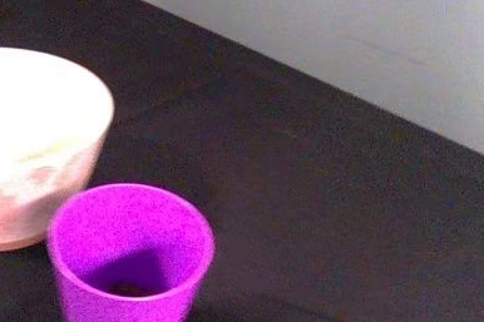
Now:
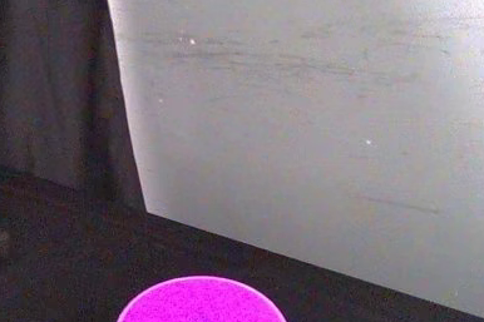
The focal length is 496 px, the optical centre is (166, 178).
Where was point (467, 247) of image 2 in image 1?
[433, 99]
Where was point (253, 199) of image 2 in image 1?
[246, 25]
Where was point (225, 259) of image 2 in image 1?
[221, 52]
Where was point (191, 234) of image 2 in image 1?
[191, 28]
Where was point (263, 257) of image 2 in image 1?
[258, 57]
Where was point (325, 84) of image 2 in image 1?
out of view
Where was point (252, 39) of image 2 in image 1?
out of view
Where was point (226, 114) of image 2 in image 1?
out of view
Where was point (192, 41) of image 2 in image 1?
out of view
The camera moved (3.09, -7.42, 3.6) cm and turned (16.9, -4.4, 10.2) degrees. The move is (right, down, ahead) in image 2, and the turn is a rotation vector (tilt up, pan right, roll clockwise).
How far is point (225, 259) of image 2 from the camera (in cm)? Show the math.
Match in image 1: (221, 52)
Lens distortion: small
Without the rotation = (221, 52) rotated by (-16.9, 4.4, -10.2) degrees = (248, 189)
Disparity in y = 189 - 259 = -70 px
Pixels from centre = 189 - 178 = 11 px
Depth = (focal length * move down - pixels from centre * move ahead) / disparity = (496 * (-7.42) - 11 * 3.6) / (-70) = (-3680.32 - 39.6) / (-70) = -3719.92 / (-70) = 53.1 cm
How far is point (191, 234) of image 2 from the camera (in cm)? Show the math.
Match in image 1: (191, 28)
Lens distortion: small
Without the rotation = (191, 28) rotated by (-16.9, 4.4, -10.2) degrees = (214, 172)
Disparity in y = 172 - 234 = -62 px
Pixels from centre = 172 - 178 = -6 px
Depth = (focal length * move down - pixels from centre * move ahead) / disparity = (496 * (-7.42) - (-6) * 3.6) / (-62) = (-3680.32 - (-21.6)) / (-62) = -3658.72 / (-62) = 59.0 cm
